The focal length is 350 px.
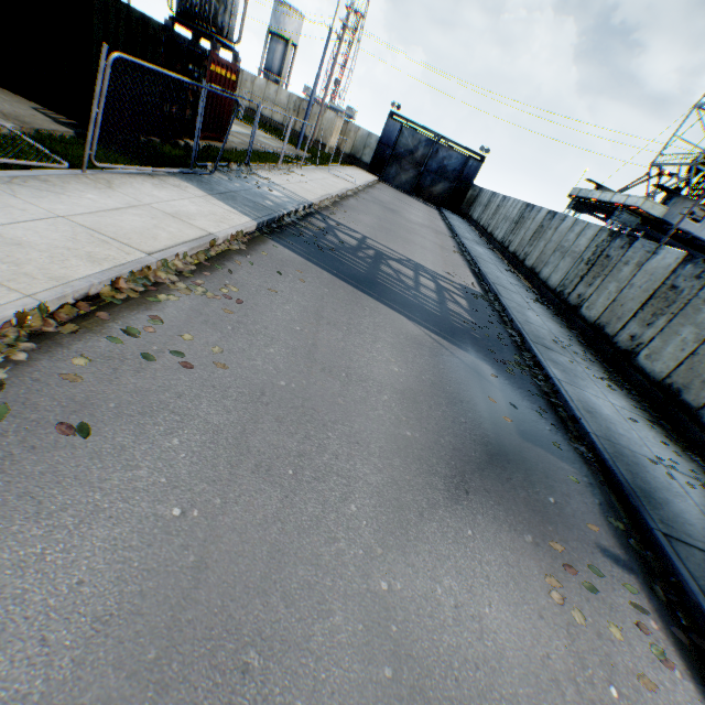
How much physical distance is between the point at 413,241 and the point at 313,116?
27015 mm

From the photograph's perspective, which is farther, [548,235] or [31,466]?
[548,235]

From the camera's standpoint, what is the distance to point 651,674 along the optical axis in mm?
3074

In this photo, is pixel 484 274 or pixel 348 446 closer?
pixel 348 446

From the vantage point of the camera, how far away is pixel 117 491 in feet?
8.51

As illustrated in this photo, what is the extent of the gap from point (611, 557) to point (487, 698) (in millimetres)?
2647

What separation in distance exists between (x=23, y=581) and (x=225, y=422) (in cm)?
172

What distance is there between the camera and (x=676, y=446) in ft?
23.8

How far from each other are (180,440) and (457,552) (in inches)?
109

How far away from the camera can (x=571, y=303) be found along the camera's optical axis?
44.4 ft

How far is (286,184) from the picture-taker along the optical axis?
14141 millimetres

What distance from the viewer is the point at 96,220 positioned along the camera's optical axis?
543 centimetres

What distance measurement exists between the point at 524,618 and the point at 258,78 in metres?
43.5

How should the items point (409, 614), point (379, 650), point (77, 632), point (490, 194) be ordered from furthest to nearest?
point (490, 194), point (409, 614), point (379, 650), point (77, 632)

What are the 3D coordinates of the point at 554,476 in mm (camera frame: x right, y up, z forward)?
(2863, -1755, 4992)

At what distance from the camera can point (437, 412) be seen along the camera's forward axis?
5.16 meters

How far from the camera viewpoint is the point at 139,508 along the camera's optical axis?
8.40 ft

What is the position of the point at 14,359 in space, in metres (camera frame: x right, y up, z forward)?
(-3.02, -0.06, 3.15)

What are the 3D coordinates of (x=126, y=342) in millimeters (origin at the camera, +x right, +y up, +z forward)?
(-2482, 115, 3865)

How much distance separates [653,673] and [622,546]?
1466 mm

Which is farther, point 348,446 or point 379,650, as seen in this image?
point 348,446

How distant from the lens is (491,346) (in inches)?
333

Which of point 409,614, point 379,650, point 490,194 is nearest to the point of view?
point 379,650
